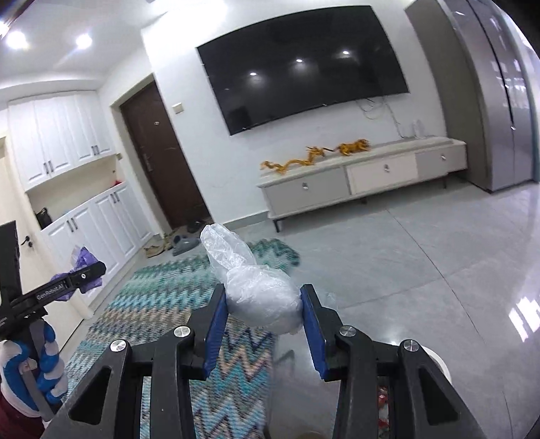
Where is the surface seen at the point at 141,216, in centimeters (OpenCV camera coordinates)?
(-167.0, -5.9, 249.3)

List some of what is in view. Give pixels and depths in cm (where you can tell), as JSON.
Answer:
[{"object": "TV", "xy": [303, 63], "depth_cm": 136.2}, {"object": "wadded clear plastic bag", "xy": [256, 289]}]

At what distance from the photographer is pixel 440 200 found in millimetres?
1306

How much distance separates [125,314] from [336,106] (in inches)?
72.37

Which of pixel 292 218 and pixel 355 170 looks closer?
pixel 355 170

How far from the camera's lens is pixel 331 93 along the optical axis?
4.762 feet

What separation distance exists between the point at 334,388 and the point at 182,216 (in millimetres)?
2690

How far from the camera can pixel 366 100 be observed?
1478mm

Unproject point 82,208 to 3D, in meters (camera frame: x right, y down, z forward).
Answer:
(-1.879, -0.156, 1.597)

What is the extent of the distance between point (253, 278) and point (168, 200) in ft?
9.546

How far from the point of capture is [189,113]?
65.16 inches

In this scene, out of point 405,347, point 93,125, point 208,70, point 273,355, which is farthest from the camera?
point 93,125

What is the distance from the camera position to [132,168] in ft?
7.541

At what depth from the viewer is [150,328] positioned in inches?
15.71

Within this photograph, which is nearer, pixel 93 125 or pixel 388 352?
pixel 388 352

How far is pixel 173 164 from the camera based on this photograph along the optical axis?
2474mm

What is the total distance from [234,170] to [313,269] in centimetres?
110.4

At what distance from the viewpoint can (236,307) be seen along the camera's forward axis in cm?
10.5
